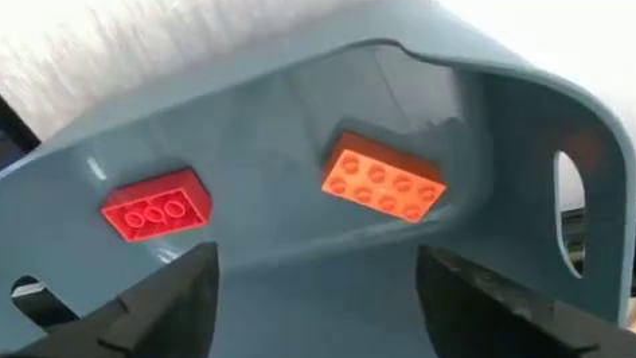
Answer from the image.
Comparing the spot at (299, 217) with the spot at (483, 116), the object at greater depth is the spot at (299, 217).
The spot at (93, 230) sits 0.27 m from the camera.
Going straight from the spot at (359, 350) to the spot at (478, 246) covers 0.09 m.
The distance from the camera to the spot at (260, 175) is 0.28 m.
Relative to the camera, the spot at (478, 246) sits at a depth of 0.27 m.
From the viewpoint of this photo, the spot at (359, 350) is 0.26 m away.
The depth of the spot at (389, 148) is 0.26 m.
